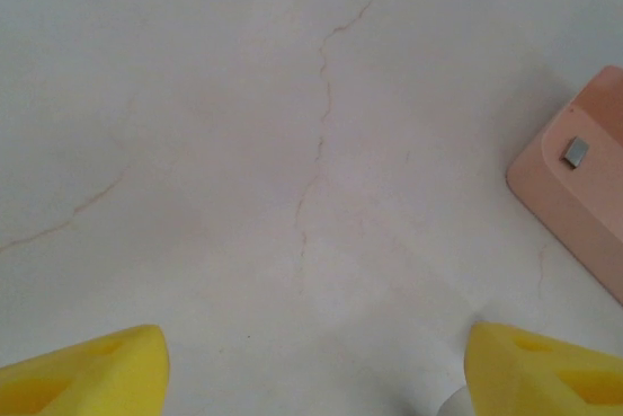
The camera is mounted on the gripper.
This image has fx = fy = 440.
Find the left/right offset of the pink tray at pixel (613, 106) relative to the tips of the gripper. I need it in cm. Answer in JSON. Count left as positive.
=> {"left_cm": -23.1}
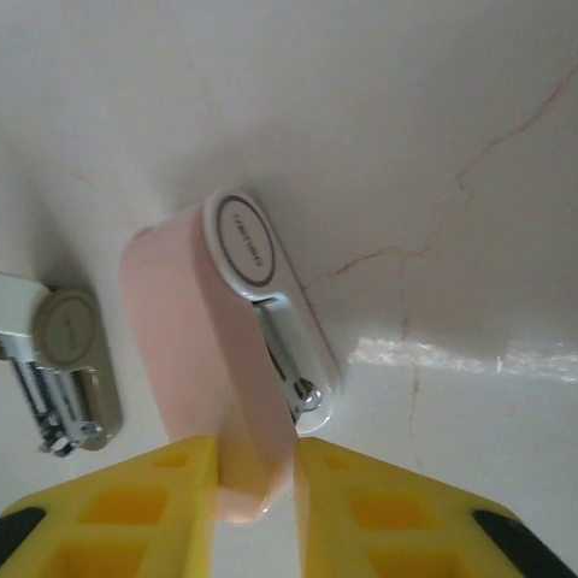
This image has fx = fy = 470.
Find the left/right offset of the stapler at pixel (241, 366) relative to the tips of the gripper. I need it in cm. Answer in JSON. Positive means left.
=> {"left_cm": 0.3}
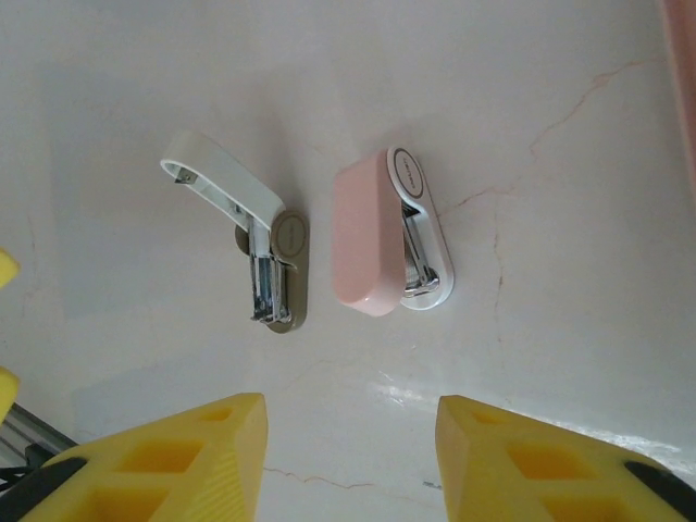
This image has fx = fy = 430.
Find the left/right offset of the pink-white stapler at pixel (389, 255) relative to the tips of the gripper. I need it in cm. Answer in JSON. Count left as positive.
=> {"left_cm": -1.3}
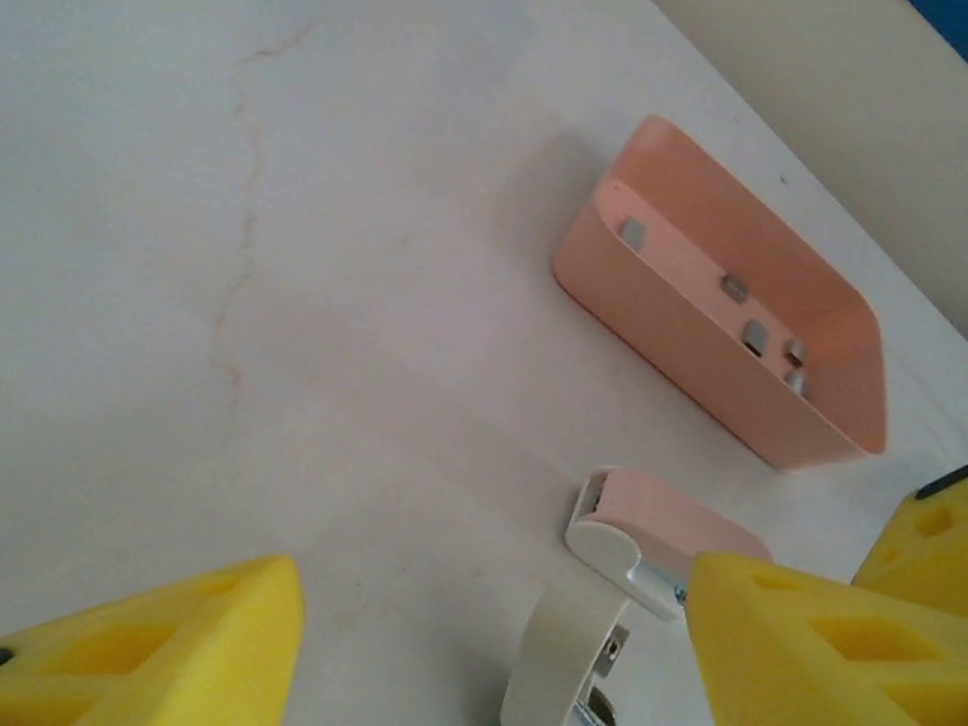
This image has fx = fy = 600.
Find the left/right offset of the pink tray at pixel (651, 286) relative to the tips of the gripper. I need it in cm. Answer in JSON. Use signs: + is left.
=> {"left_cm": -6.8}
